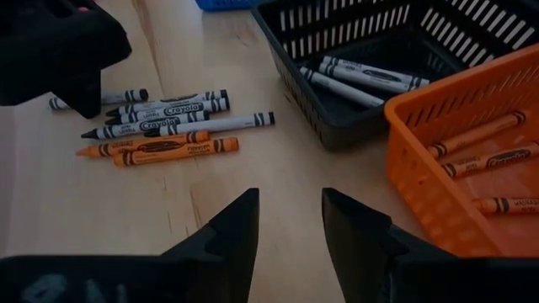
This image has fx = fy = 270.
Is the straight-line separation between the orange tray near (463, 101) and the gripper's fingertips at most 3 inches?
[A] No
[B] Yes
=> A
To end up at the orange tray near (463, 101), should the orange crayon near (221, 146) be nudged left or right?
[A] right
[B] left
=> A
